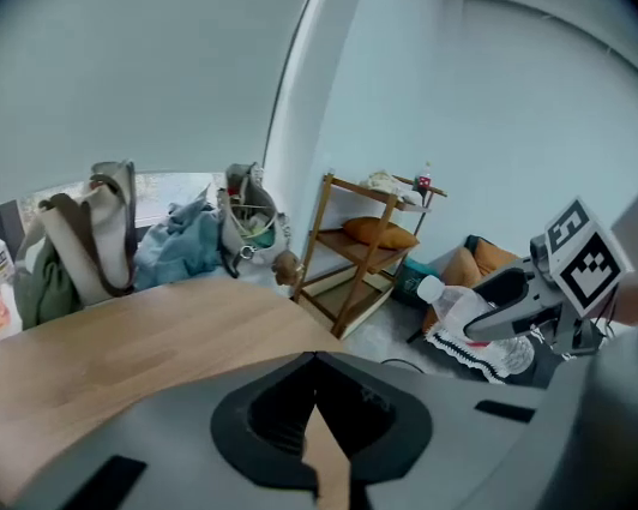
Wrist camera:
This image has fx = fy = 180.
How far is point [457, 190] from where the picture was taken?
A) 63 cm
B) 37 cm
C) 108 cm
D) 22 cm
C
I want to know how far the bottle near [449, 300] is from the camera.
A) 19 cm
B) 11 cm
A
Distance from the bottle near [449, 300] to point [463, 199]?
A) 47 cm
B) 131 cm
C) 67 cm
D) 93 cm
B
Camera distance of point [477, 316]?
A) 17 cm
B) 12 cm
A
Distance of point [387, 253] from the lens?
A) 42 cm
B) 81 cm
B
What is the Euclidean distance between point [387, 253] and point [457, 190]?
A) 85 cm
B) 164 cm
A
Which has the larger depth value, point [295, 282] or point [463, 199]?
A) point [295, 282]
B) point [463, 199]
B
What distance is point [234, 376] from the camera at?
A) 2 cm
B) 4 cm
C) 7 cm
C
